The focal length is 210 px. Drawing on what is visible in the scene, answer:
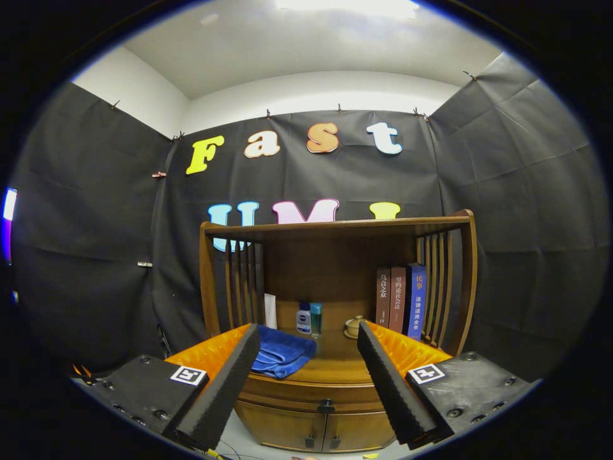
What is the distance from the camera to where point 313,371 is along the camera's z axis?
1.221 feet

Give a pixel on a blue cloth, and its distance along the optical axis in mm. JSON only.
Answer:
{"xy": [282, 354], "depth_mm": 383}

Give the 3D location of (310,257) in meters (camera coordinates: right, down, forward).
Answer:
(0.014, 0.110, 0.714)

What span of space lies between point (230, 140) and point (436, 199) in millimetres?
1410

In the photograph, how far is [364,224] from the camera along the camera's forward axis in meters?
0.356

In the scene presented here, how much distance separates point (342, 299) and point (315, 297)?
0.313 feet

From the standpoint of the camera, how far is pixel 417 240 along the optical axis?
62.1cm

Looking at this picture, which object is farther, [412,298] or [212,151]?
[212,151]

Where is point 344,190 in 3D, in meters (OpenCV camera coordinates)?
(0.202, -0.246, 1.088)

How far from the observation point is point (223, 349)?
0.095 meters

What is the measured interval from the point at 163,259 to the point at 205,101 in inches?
77.70

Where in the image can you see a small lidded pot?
(354, 327)

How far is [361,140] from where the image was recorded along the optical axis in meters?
1.168

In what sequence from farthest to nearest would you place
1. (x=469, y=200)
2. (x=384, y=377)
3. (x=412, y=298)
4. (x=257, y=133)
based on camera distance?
(x=257, y=133), (x=469, y=200), (x=412, y=298), (x=384, y=377)

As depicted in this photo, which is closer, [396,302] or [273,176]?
[396,302]

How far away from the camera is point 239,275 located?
1.779 ft

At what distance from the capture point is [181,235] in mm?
1120

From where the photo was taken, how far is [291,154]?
1200 millimetres

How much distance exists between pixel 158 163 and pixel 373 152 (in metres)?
1.513
